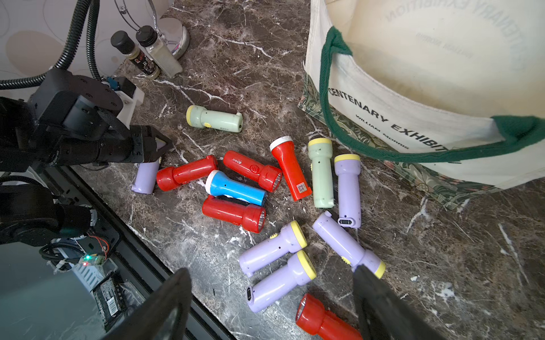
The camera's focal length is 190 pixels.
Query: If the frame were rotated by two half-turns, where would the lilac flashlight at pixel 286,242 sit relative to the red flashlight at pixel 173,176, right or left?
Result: right
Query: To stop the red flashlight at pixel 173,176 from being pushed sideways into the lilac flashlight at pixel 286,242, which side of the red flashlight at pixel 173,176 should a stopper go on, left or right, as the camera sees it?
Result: right
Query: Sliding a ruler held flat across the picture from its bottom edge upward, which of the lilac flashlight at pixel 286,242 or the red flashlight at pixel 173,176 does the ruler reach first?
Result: the lilac flashlight
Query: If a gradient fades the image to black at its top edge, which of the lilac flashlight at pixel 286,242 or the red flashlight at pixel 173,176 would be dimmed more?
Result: the red flashlight
